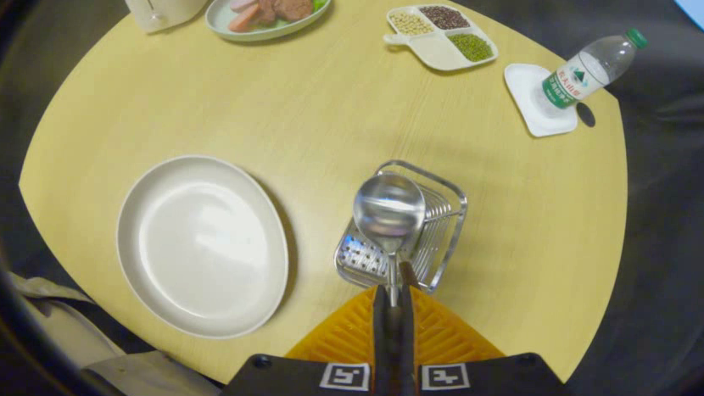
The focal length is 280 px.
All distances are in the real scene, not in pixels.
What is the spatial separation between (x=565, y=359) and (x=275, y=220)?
0.492 m

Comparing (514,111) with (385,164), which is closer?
(385,164)

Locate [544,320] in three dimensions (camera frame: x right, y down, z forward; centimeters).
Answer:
(25.6, 20.7, 28.4)

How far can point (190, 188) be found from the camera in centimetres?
27.6

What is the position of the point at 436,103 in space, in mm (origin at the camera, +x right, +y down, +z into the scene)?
(107, -141, 329)

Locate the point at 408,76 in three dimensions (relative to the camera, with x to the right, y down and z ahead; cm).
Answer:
(7.0, -18.5, 33.2)

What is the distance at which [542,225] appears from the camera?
1.026 ft

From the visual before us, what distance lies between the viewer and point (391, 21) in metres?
0.334

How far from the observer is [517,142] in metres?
0.327

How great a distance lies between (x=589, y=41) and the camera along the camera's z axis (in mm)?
308

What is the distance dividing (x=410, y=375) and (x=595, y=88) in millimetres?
379

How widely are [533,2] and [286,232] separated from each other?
0.610 metres

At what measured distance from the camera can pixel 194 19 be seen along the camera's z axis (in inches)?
13.12

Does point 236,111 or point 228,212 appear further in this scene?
point 236,111

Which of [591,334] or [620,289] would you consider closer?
[591,334]

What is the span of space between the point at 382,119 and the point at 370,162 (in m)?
0.065

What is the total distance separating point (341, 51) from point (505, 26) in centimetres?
33.4

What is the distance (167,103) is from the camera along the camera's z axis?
1.008 ft

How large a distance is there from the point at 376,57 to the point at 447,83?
0.108 m

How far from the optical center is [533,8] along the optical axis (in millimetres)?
321

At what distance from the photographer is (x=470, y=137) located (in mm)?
324
